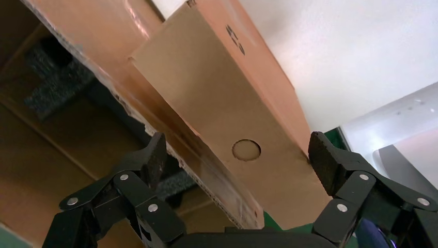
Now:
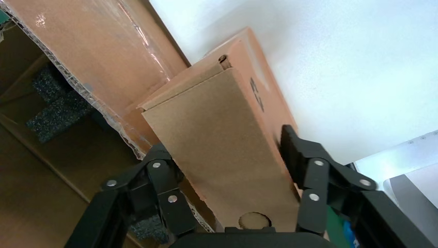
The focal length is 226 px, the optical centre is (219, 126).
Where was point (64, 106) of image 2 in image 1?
[59, 82]
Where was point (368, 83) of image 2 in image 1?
[345, 51]
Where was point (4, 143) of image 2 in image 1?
[6, 121]
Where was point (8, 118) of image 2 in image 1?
[7, 97]
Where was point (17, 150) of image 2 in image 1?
[19, 127]
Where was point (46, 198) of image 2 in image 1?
[49, 170]
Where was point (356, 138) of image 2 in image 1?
[337, 105]
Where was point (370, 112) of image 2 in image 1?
[348, 80]
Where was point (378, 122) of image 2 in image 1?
[356, 89]
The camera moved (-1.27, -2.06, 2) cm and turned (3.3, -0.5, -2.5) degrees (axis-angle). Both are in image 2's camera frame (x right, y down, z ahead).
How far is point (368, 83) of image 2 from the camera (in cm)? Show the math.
In image 1: (345, 51)
Lens distortion: small
With the camera's turn undone = (345, 51) rotated by (-3.3, 0.5, 2.5) degrees = (348, 70)
Shift in x = 348 − 368 = -20 px
Pixels from centre = 348 − 219 = 129 px
Depth = (focal length × move right − pixels from centre × move ahead) ÷ shift = (226 × (-1.27) − 129 × 2) ÷ (-20) = (-287.02 − 258) ÷ (-20) = -545.02 ÷ (-20) = 27.3 cm
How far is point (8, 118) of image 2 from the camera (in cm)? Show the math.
In image 1: (7, 97)
Lens distortion: small
With the camera's turn undone = (7, 97) rotated by (-3.3, 0.5, 2.5) degrees = (13, 101)
Shift in y = 101 − 118 = -17 px
Pixels from centre = 101 − 126 = -25 px
Depth = (focal length × move down − pixels from centre × move ahead) ÷ shift = (226 × (-2.06) − (-25) × 2) ÷ (-17) = (-465.56 − (-50)) ÷ (-17) = -415.56 ÷ (-17) = 24.4 cm
